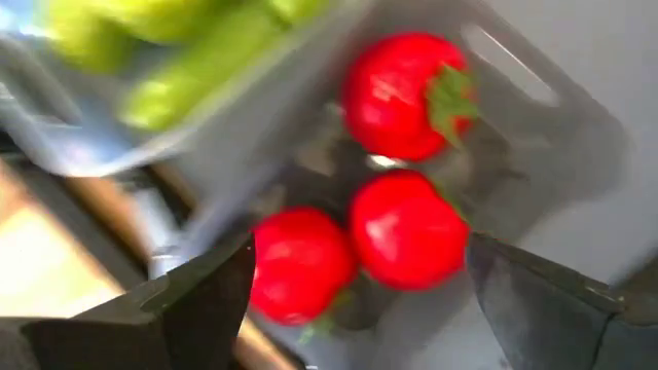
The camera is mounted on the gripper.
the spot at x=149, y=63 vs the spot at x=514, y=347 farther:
spot at x=149, y=63
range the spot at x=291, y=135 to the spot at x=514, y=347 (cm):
18.4
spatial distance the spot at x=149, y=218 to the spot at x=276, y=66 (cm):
12.4
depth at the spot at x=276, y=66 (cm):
19.7
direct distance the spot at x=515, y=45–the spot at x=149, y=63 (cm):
24.1
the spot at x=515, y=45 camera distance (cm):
21.9
